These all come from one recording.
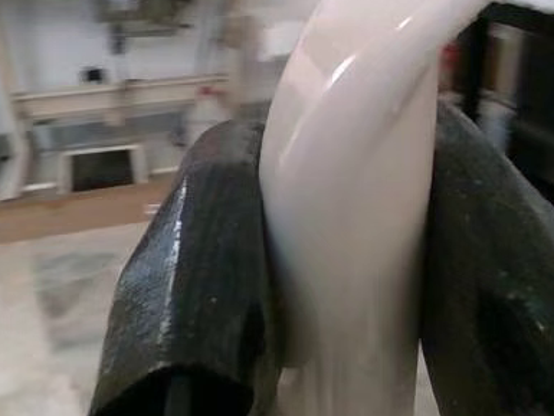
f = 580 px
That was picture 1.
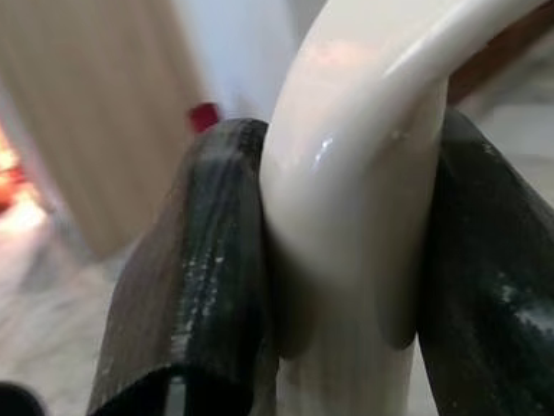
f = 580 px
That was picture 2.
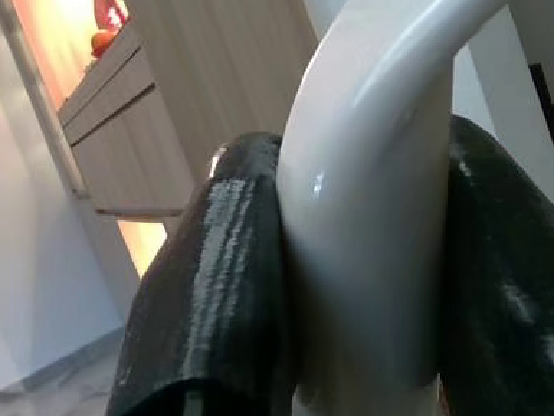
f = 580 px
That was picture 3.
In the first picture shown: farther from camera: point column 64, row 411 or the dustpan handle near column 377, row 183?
point column 64, row 411
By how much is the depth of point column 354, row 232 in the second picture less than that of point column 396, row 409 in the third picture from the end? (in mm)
25
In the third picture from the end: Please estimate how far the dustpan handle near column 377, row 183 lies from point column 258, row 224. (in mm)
15
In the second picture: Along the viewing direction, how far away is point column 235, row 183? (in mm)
72
